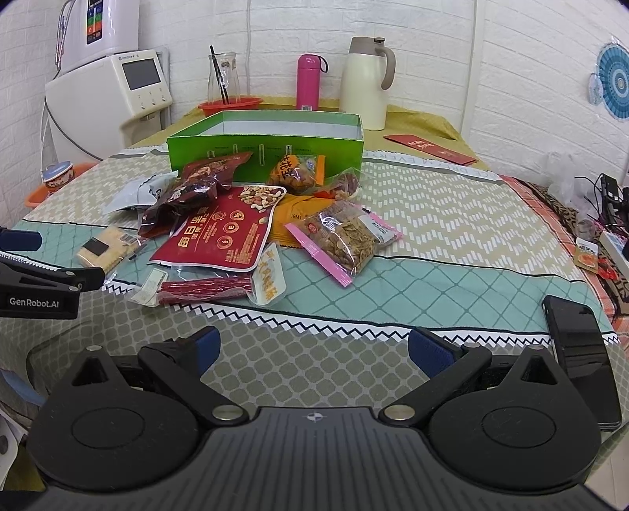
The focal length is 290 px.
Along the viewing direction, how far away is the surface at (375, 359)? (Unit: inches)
Approx. 7.1 inches
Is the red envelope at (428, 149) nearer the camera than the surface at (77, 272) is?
Nope
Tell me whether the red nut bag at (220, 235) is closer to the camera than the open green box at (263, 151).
Yep
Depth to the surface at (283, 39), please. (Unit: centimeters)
Approx. 68.6 centimeters
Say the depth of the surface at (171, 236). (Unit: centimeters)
Approx. 26.3 centimeters
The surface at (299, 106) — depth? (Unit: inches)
Approx. 29.2 inches
